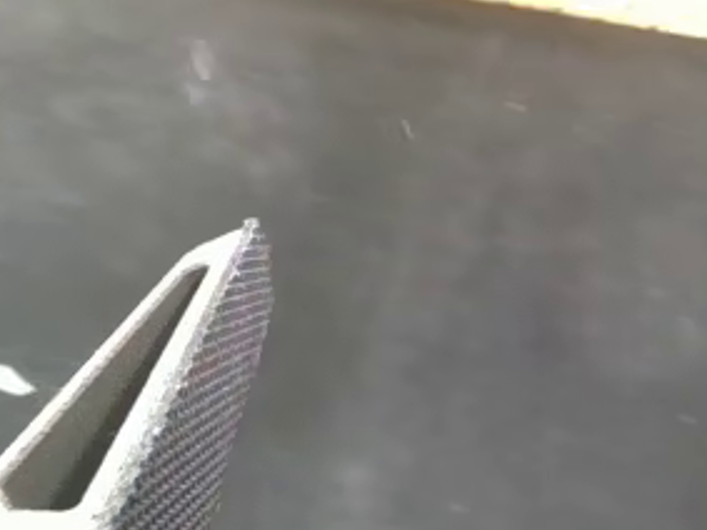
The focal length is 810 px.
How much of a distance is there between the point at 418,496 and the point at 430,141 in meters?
0.175

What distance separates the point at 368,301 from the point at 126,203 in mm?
125

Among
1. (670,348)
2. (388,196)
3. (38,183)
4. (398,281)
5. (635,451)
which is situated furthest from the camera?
(38,183)

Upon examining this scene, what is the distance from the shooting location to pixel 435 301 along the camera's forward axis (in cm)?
34.4

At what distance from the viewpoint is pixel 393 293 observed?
34.9 centimetres

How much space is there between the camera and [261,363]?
33.9cm

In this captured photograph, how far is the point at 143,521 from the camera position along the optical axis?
0.093 m

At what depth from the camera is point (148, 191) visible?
39.7cm

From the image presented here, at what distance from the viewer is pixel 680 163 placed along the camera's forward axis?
36.9cm

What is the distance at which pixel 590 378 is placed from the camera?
0.314 m

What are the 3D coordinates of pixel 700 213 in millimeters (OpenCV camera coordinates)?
(158, -24, 350)

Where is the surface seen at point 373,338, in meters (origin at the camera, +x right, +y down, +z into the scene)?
(0.009, 0.030, 0.338)

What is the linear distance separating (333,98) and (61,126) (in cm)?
13.1

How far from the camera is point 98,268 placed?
375 millimetres

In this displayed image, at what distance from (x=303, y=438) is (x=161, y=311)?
0.211m

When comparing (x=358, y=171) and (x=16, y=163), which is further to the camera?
(x=16, y=163)

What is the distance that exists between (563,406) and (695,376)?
56 mm

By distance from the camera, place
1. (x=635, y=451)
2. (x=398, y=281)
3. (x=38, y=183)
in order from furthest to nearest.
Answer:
(x=38, y=183)
(x=398, y=281)
(x=635, y=451)

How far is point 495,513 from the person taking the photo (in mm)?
290

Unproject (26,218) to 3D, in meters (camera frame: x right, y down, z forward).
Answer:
(-0.143, -0.020, 0.396)

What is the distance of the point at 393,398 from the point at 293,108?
16.7cm

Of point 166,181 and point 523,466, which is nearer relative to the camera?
point 523,466

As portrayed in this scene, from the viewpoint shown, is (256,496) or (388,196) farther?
(388,196)
